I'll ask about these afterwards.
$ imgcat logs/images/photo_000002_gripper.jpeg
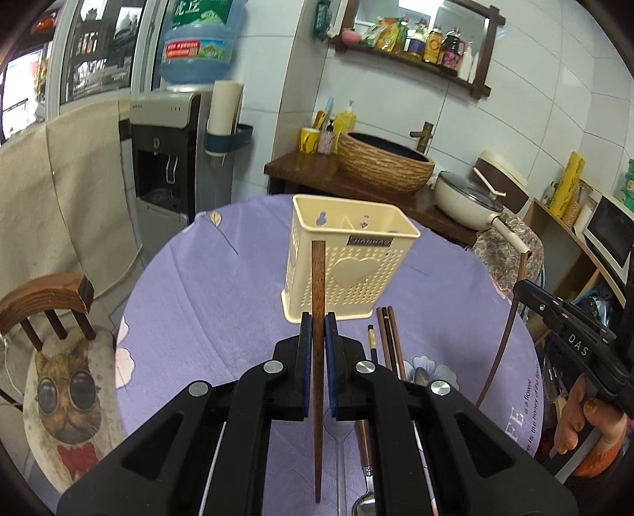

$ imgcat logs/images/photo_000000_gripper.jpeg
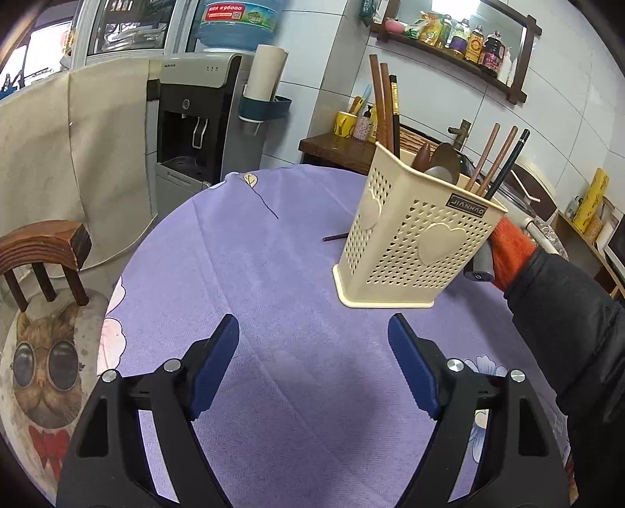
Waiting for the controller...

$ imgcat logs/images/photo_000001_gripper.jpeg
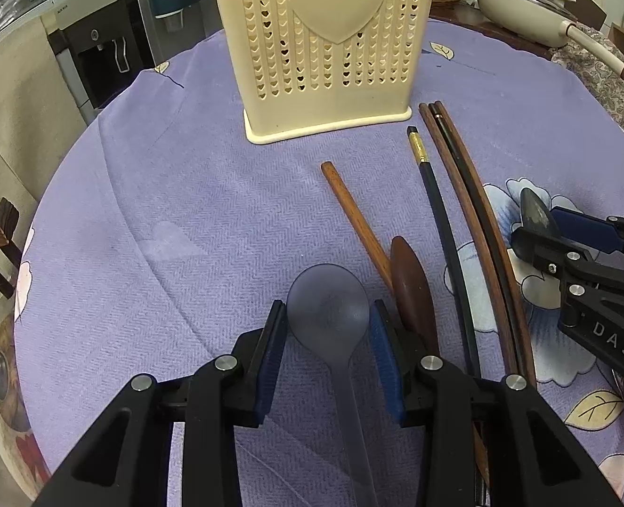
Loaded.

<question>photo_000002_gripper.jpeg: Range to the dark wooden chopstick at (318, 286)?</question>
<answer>Approximately 11.3cm</answer>
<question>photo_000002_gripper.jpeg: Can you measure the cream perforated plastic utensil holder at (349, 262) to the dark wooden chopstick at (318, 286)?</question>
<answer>Approximately 15.6cm</answer>
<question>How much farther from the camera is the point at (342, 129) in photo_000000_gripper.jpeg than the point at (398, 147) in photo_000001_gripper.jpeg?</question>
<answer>73.0cm</answer>
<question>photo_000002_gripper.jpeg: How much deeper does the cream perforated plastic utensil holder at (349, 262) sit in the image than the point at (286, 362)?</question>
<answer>Approximately 18.1cm</answer>
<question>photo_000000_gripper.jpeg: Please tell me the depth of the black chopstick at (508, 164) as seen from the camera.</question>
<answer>Approximately 18.5cm</answer>
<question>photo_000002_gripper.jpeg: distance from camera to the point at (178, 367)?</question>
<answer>Approximately 22.9cm</answer>
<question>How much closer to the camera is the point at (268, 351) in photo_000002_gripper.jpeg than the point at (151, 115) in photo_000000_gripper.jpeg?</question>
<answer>31.6cm</answer>
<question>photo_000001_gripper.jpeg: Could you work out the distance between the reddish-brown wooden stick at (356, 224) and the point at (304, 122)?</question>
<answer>Approximately 9.3cm</answer>
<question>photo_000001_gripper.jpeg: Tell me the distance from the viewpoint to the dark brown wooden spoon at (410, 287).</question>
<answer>Approximately 11.3cm</answer>
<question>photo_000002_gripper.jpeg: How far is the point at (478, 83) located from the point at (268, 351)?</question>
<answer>Approximately 126.3cm</answer>
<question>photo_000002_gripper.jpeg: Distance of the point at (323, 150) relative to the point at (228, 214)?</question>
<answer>Approximately 70.0cm</answer>
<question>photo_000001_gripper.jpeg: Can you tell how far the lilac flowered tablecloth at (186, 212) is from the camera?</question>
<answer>Approximately 16.8cm</answer>
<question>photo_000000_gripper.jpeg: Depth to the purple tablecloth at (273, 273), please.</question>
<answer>Approximately 25.5cm</answer>
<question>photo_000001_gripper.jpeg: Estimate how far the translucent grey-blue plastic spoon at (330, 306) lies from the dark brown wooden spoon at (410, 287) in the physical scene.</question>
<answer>Approximately 3.5cm</answer>
